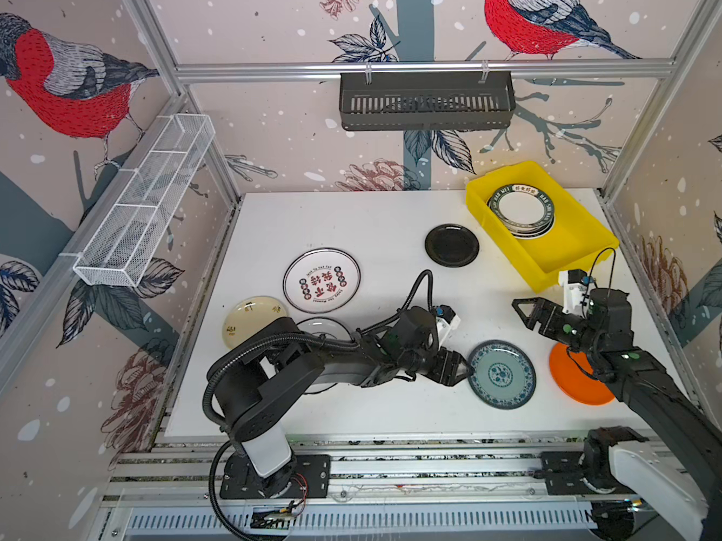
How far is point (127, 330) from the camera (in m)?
0.81
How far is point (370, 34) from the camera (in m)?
0.94
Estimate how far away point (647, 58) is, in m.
0.97
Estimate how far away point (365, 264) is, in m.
1.09
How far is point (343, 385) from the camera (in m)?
0.86
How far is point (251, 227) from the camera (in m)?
1.18
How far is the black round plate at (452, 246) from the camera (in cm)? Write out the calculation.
Real size ≈ 15.5 cm
Endpoints: (424, 246), (480, 246)
Size in the image = 480 - 424 = 56 px
Focal length ≈ 390 px
Depth = focal length * real size / size in the image = 390 * 15.5 / 56 = 107.9 cm
